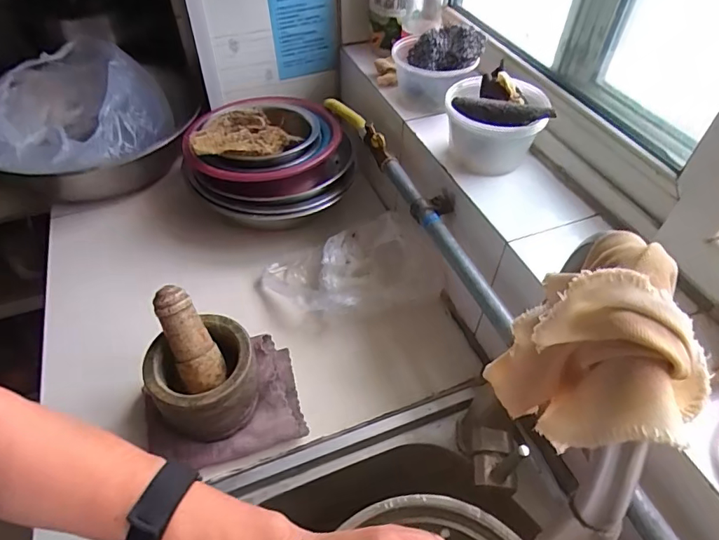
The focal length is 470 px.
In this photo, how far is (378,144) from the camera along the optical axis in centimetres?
66.2

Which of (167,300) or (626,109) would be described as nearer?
(167,300)

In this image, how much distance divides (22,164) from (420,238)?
0.64m

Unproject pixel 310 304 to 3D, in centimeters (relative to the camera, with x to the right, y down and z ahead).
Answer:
(-6.4, 4.5, 61.3)

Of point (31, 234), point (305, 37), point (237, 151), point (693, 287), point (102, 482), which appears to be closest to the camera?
point (102, 482)

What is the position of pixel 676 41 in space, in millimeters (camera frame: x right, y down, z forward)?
(357, -257, 535)

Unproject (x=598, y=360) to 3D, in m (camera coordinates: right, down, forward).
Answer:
(0.101, 0.038, 0.201)

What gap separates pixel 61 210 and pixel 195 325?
1.590 ft

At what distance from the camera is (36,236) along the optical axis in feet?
3.50

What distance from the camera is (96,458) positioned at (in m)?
0.31

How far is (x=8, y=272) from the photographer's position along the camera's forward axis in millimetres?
1077

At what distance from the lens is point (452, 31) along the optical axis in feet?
2.16

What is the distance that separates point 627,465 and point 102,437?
0.32m

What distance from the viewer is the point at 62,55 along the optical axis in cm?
82.8

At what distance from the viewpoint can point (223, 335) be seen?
0.50 m

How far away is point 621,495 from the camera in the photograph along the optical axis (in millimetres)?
186

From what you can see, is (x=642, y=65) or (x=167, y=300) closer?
(x=167, y=300)

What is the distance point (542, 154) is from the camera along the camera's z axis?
598 millimetres

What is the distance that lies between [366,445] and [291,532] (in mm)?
222

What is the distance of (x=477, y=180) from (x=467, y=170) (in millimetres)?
18

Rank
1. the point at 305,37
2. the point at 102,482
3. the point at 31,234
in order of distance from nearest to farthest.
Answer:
the point at 102,482, the point at 305,37, the point at 31,234

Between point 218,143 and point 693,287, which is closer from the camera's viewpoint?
point 693,287

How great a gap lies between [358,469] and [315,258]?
298 mm
